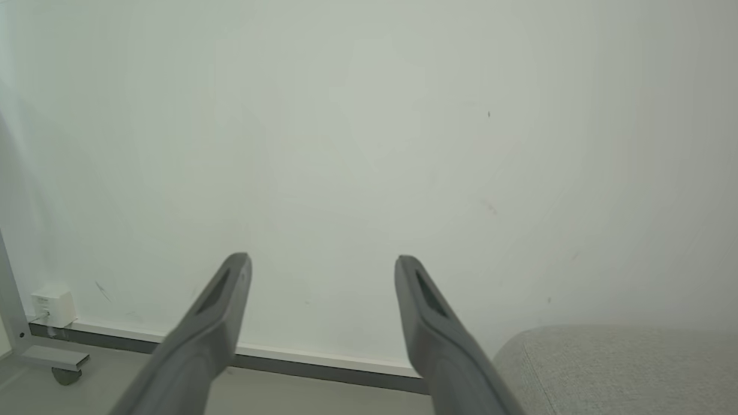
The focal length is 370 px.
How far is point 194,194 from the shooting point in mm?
753

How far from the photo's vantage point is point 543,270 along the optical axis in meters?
0.711

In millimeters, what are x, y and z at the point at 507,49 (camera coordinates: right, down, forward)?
(217, -249, 634)

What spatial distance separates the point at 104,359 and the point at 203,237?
0.453 m

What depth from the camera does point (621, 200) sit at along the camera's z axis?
66.7cm

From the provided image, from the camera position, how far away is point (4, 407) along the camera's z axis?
66.0 centimetres

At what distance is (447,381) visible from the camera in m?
0.073

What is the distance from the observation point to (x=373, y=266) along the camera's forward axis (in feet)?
2.449

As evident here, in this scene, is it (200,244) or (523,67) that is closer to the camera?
(523,67)

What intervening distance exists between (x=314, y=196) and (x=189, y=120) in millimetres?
293

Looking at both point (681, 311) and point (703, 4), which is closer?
point (703, 4)

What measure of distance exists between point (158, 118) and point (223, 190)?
192mm

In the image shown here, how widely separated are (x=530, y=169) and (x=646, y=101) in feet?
0.629

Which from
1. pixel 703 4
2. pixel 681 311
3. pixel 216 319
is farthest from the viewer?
pixel 681 311

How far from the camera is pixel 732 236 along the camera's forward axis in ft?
2.158

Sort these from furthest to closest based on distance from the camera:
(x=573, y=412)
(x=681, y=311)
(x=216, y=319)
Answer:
(x=681, y=311), (x=573, y=412), (x=216, y=319)

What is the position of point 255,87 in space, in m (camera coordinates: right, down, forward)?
(-0.213, -0.224, 0.689)

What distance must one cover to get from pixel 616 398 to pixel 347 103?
1.849 ft

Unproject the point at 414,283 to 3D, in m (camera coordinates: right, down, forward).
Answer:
(0.012, 0.020, 0.098)

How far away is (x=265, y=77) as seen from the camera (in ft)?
2.241

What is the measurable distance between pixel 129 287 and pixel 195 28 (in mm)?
609

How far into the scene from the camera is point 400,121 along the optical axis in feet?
2.224

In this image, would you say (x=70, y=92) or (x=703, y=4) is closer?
(x=703, y=4)
